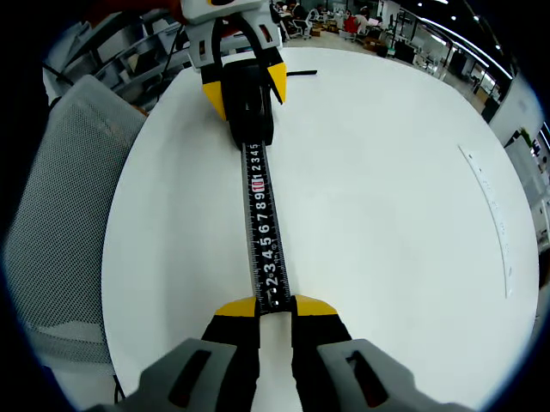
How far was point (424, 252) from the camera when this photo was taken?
5.03 inches

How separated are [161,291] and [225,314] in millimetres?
94

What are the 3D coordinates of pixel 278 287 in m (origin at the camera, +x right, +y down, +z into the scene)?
(0.000, 0.052, 0.118)

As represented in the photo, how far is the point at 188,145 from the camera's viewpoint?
19.7 centimetres

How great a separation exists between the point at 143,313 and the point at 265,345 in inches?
4.65

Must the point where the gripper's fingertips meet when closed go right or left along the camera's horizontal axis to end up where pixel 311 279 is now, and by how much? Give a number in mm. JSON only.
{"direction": "right", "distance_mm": 22}

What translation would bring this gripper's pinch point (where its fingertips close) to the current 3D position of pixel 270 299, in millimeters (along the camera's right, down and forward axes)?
(-9, -3, -12)

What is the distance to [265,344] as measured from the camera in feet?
0.357

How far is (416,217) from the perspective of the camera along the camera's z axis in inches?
5.61

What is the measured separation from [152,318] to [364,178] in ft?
0.801

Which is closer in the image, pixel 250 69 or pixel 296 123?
pixel 250 69

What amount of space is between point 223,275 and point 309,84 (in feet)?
0.990

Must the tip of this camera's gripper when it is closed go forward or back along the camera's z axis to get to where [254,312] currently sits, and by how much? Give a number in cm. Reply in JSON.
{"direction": "back", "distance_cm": 4.3}

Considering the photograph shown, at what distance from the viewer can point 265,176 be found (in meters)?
0.157

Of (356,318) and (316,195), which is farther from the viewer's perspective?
(316,195)

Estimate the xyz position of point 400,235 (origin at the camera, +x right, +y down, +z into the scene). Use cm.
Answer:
(11.1, 2.1, 13.7)

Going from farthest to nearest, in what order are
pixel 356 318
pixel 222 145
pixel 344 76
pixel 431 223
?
pixel 344 76, pixel 222 145, pixel 431 223, pixel 356 318

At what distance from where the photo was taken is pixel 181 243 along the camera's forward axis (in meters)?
0.145

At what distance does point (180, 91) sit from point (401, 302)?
48.8 cm

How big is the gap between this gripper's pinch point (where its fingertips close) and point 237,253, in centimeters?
4.8

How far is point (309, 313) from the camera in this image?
79 millimetres

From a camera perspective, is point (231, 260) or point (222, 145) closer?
point (231, 260)

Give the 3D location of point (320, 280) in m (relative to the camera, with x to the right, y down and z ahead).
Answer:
(0.032, 0.051, 0.128)

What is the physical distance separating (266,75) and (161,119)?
0.692 ft

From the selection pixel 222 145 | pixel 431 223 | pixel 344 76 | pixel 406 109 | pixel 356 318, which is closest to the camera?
pixel 356 318

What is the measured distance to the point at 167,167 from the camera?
184 mm

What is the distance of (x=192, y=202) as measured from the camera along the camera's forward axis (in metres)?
0.161
